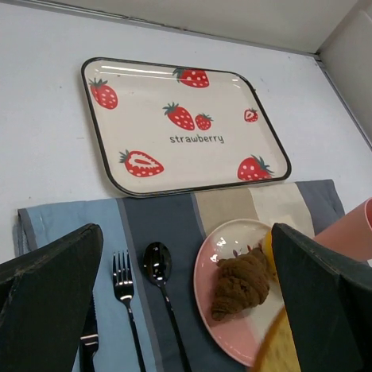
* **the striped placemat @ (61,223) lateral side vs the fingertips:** left
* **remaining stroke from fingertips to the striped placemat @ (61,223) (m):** 0.126
